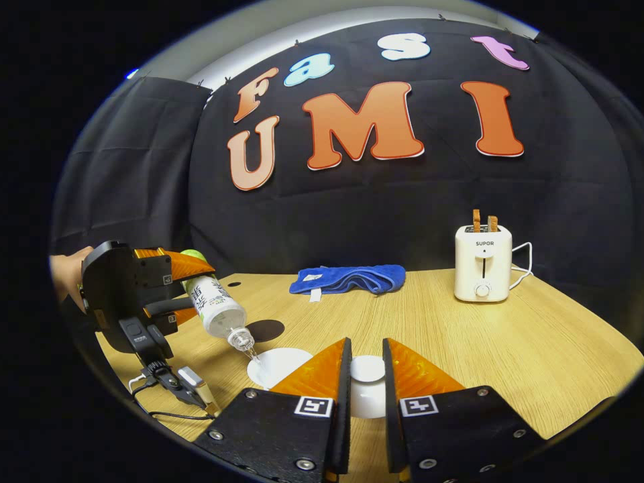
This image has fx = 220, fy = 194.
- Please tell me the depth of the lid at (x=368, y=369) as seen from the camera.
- 10.4 cm
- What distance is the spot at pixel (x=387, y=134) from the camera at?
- 52.8 cm
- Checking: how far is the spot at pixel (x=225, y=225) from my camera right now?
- 89.1 cm
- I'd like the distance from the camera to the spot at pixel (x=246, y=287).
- 72.4 cm
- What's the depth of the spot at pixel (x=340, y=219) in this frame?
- 66.9 cm
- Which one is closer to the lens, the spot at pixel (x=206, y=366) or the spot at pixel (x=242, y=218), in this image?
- The spot at pixel (x=206, y=366)
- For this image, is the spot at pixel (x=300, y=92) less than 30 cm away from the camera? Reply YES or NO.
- NO
